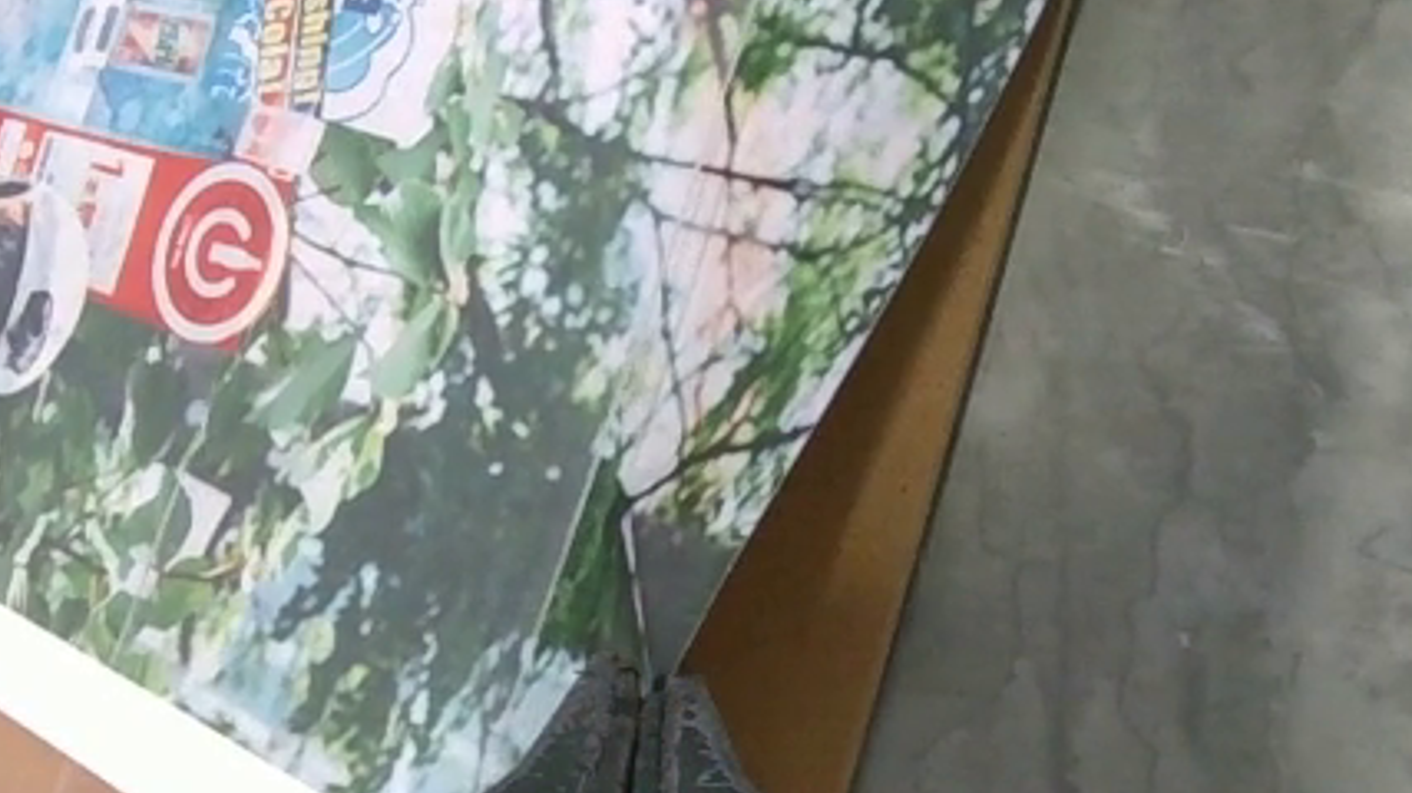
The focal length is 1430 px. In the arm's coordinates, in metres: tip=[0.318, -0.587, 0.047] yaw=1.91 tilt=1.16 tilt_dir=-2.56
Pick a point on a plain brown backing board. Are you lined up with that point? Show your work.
Plain brown backing board: at (788, 655)
Where the gripper would land if it went straight down: (741, 706)
Error right in the image ~ 0.006 m
Error up in the image ~ 0.006 m
Image right, in the arm's axes = (cos(yaw), sin(yaw)) = (cos(1.91), sin(1.91)) = (-0.333, 0.943)
Image up, in the arm's axes = (-sin(yaw), cos(yaw)) = (-0.943, -0.333)
Move = error right * image right + error up * image up = 0.006 * (-0.333, 0.943) + 0.006 * (-0.943, -0.333) = (-0.008, 0.004) m
Target = tip + move = (0.318, -0.587) + (-0.008, 0.004) = (0.310, -0.583) m
Length of the move = sqrt((-0.008)**2 + 0.004**2) = 0.009 m
Lined up (within 0.02 m)? 0.009 < 0.02, so yes
